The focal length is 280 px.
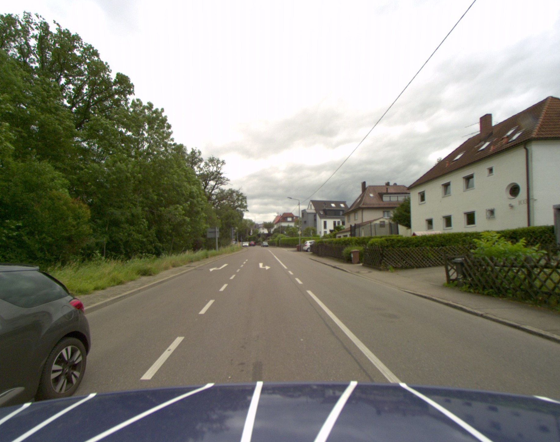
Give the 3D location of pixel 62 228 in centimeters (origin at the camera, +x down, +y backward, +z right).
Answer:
(38, -1266, -1049)

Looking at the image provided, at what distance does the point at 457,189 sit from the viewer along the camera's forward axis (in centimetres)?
2416

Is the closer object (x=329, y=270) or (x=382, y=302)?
(x=382, y=302)

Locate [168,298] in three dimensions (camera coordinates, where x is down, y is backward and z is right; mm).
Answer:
(2440, -8332, -3526)

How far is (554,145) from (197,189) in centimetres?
2797

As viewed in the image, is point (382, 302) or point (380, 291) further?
point (380, 291)

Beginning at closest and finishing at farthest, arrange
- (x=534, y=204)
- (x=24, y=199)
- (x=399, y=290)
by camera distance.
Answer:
1. (x=399, y=290)
2. (x=24, y=199)
3. (x=534, y=204)

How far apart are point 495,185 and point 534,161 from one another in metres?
2.81

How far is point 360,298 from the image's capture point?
816cm

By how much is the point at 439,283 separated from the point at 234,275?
28.7 ft

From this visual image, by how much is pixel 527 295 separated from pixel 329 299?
4341mm

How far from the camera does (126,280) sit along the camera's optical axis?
10.7 meters

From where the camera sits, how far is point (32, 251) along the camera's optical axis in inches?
464

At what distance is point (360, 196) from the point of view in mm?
50949

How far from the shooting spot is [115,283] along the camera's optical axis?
32.1 feet

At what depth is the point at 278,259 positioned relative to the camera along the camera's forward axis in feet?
80.7

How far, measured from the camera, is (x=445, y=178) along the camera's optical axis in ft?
83.8

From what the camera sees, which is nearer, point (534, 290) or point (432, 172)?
point (534, 290)

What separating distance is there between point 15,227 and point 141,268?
5.29 m

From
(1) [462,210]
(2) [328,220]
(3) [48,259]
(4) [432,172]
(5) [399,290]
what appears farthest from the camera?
(2) [328,220]

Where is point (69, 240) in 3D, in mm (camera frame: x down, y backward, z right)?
(1000, -13403, -10787)

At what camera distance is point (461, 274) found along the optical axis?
8.63m

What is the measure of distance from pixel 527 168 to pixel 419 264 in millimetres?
10425
